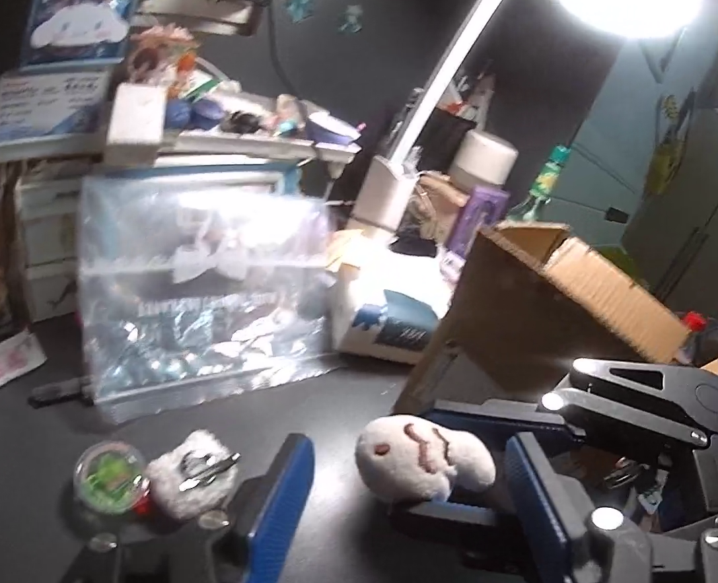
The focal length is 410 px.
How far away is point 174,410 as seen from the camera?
0.27 metres

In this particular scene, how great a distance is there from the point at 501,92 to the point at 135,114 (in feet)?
1.98

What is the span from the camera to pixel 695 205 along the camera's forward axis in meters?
1.90

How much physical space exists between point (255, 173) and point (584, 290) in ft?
1.05

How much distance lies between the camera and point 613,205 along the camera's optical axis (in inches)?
53.52

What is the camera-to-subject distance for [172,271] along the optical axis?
0.28m

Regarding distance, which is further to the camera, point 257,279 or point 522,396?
point 257,279

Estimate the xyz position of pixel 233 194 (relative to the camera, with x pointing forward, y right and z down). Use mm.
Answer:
(320, -105, -82)

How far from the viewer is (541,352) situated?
0.694 ft

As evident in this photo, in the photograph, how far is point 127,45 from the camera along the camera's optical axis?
263 mm

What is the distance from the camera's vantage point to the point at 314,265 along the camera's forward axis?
376 millimetres

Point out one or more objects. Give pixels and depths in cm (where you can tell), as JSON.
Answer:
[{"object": "small white plush toy", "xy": [425, 459], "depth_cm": 12.6}, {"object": "shiny plastic bag", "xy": [201, 298], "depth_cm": 29.9}, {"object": "fuzzy white pouch", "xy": [191, 476], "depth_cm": 20.3}, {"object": "open cardboard box", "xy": [551, 311], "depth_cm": 20.0}, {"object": "clear green capsule", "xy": [111, 476]}, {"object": "black desk", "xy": [346, 548], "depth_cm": 21.9}]

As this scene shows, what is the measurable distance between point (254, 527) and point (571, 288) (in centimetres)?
35.2

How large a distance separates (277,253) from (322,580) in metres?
0.26

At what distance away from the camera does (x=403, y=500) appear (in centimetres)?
12.1

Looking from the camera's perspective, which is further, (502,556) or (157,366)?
(157,366)

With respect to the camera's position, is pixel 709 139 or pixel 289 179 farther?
pixel 709 139

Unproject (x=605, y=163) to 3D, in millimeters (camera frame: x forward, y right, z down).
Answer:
(1071, 762, -432)
